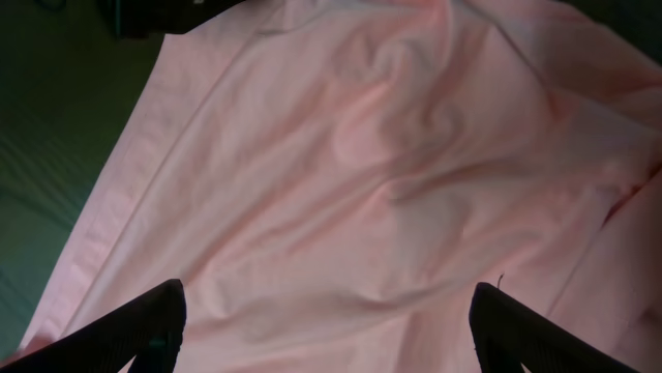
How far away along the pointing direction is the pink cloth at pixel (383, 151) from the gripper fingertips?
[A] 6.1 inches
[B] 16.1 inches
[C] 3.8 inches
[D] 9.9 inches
[A] 6.1 inches
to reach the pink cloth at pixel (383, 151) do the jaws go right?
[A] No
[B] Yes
[B] Yes
